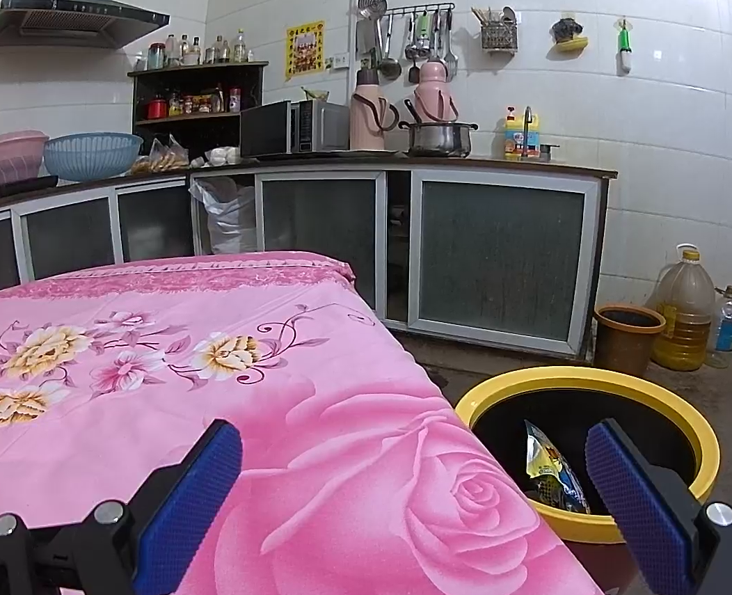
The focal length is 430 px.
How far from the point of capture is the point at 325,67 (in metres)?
2.035

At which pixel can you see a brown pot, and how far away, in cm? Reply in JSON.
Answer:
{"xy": [628, 336], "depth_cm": 120.0}

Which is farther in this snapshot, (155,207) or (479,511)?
(155,207)

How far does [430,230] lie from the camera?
1.425 metres

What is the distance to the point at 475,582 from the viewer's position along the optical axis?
6.45 inches

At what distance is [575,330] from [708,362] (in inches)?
31.90

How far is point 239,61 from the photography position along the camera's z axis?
2.178 meters

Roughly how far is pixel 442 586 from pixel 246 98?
263.5cm

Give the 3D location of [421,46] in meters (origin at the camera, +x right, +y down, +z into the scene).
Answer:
(0.231, -1.184, 1.760)

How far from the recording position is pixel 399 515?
0.678ft

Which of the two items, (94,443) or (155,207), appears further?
(155,207)

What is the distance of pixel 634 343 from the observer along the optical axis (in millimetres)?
1199

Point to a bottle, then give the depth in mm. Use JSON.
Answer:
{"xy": [726, 329], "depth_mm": 1316}

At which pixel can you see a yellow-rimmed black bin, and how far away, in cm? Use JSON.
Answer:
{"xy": [701, 430], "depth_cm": 31.0}

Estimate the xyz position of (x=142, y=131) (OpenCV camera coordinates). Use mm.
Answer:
(-1347, -971, 2153)

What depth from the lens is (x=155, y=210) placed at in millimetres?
1817

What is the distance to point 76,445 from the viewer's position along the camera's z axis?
256 mm

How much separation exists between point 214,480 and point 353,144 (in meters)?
1.930

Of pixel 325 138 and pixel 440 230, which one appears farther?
pixel 325 138

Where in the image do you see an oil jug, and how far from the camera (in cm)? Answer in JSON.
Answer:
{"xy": [687, 308], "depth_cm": 133.7}

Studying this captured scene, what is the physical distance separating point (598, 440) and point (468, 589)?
11.9 centimetres

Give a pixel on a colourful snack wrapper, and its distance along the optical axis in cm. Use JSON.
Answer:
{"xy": [548, 465], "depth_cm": 40.0}
